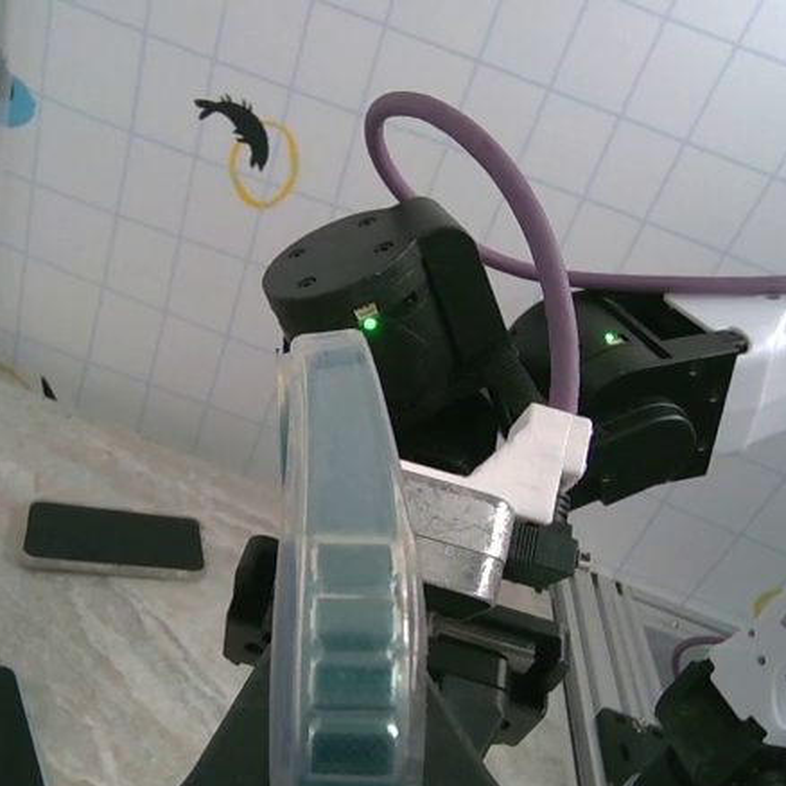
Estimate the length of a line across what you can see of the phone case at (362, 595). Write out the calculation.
Real size ≈ 1.3 cm
Opposite edges: (275, 595), (422, 595)
Apparent size = 422 − 275 = 147 px
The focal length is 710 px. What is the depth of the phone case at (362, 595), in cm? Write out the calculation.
Distance = focal length × real size / apparent size = 710 × 1.3 / 147 = 6.3 cm
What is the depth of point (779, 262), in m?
0.63
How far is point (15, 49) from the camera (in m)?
0.66
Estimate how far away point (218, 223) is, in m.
0.70
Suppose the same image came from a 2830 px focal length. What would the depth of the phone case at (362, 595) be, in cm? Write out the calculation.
Distance = focal length × real size / apparent size = 2830 × 1.3 / 147 = 25.0 cm
